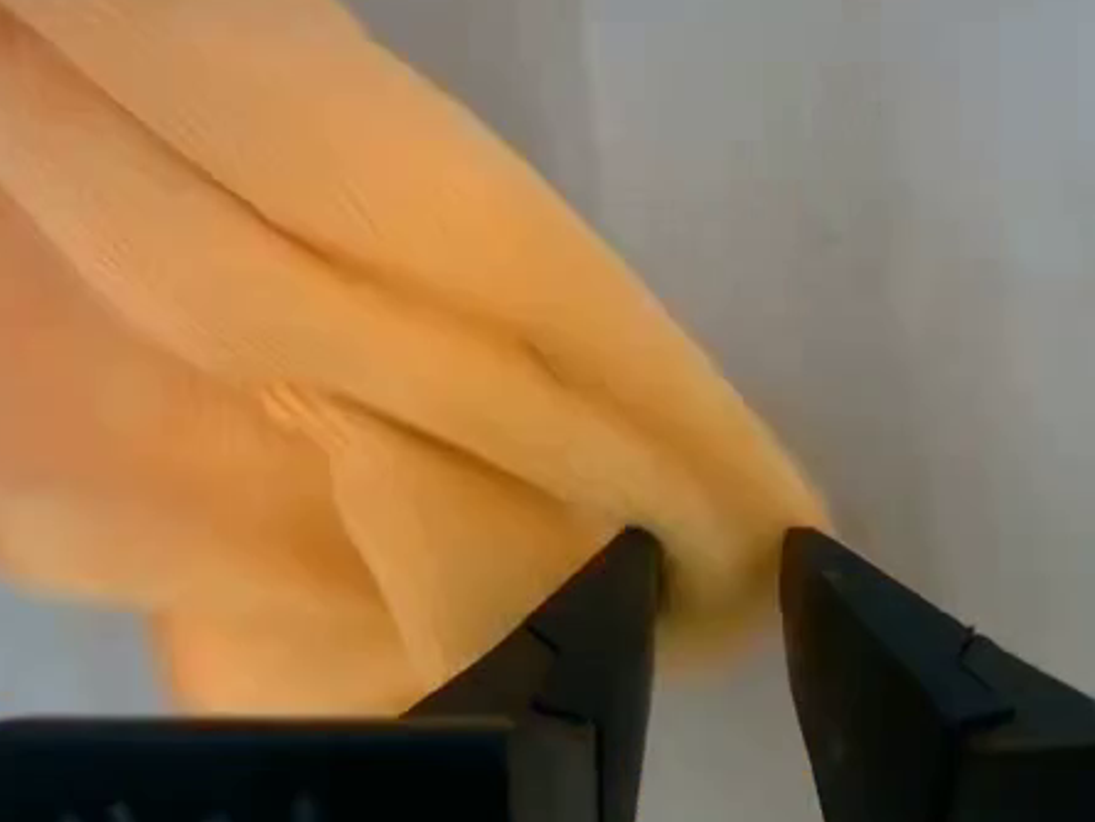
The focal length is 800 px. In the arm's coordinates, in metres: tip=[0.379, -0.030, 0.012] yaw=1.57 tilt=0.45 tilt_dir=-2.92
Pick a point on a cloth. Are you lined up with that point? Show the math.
Cloth: pixel (318, 392)
Going straight down, the gripper lands at: (725, 572)
Gap right in the picture: about -0.056 m
Gap up in the picture: about 0.026 m
Picture right, in the arm's axes = (cos(yaw), sin(yaw)) = (cos(1.57), sin(1.57)) = (0.001, 1.000)
Picture up, in the arm's axes = (-sin(yaw), cos(yaw)) = (-1.000, 0.001)
Move = gap right * picture right + gap up * picture up = -0.056 * (0.001, 1.000) + 0.026 * (-1.000, 0.001) = (-0.026, -0.056) m
Target = tip + move = (0.379, -0.030) + (-0.026, -0.056) = (0.353, -0.086) m
Distance to move = sqrt((-0.026)^2 + (-0.056)^2) = 0.062 m
Lined up (within 0.02 m)? 0.062 >= 0.02, so no
